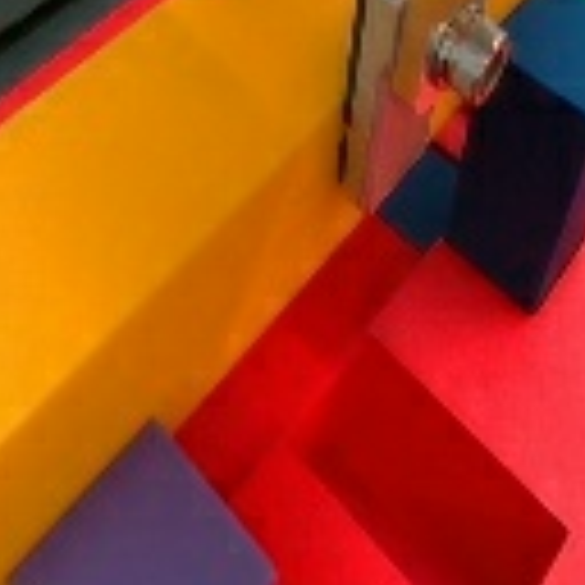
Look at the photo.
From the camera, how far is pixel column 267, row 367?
Pixel column 267, row 367 sits about 20.4 cm away.

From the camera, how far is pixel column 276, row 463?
Pixel column 276, row 463 sits about 18.1 cm away.

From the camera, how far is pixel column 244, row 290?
Pixel column 244, row 290 sits about 12.8 cm away.

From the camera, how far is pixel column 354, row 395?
Pixel column 354, row 395 sits about 21.4 cm away.

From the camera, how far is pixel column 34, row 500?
Pixel column 34, row 500 sits about 10.4 cm away.

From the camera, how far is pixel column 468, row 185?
Pixel column 468, row 185 sits about 19.6 cm away.

